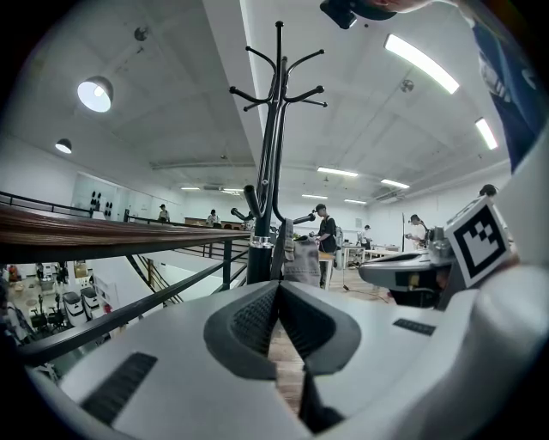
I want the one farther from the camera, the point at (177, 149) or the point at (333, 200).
The point at (333, 200)
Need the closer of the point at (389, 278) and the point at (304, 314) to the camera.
The point at (304, 314)
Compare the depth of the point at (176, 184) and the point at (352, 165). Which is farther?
The point at (176, 184)
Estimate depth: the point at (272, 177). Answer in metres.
0.27 metres
